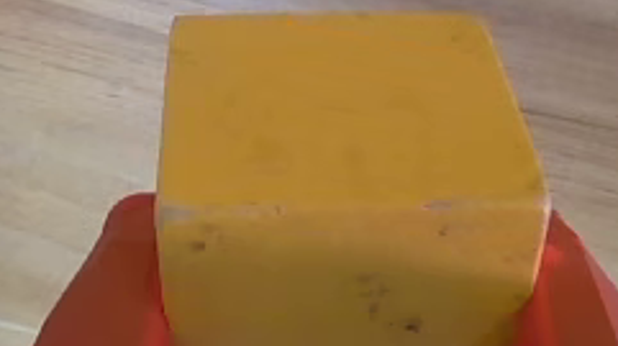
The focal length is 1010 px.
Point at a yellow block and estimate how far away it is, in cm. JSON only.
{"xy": [352, 201], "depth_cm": 10.9}
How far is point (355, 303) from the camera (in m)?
0.116
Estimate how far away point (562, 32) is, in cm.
23.0
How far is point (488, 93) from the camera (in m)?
0.122
